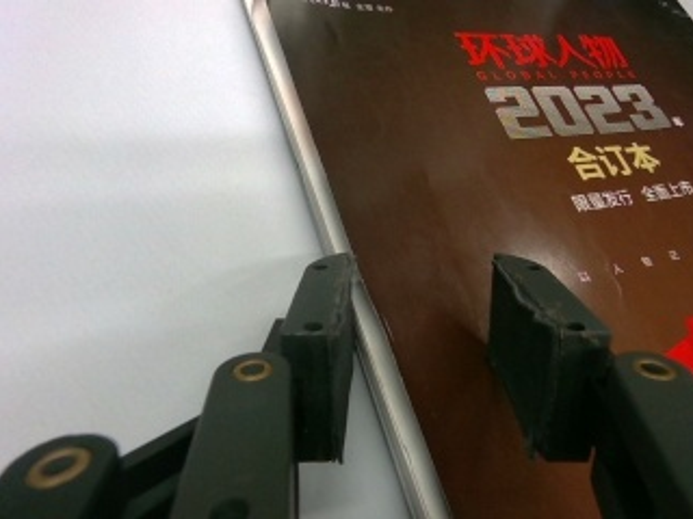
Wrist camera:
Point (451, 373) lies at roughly 92 millimetres from the camera.
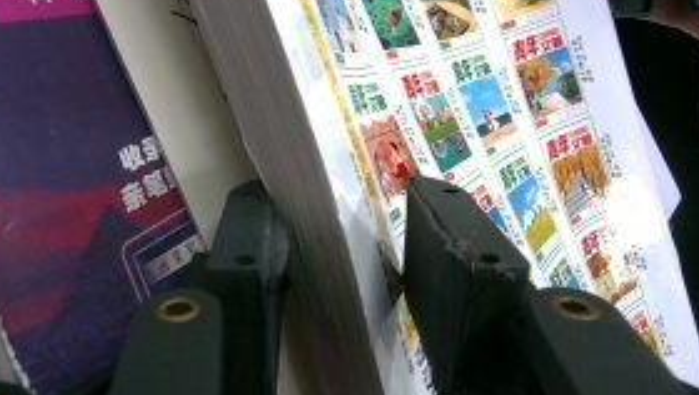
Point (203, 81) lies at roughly 100 millimetres from the camera.
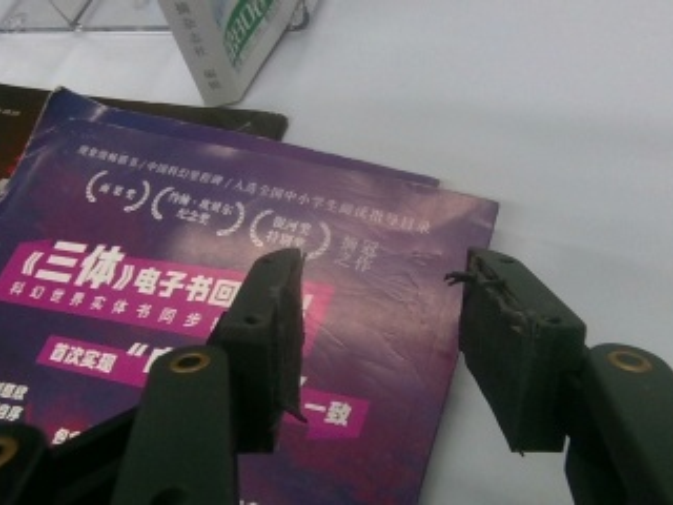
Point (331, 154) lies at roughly 170 millimetres from the camera.
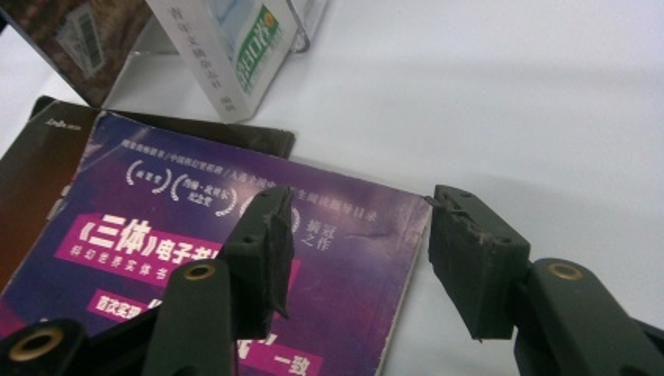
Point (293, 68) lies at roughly 194 millimetres from the camera.
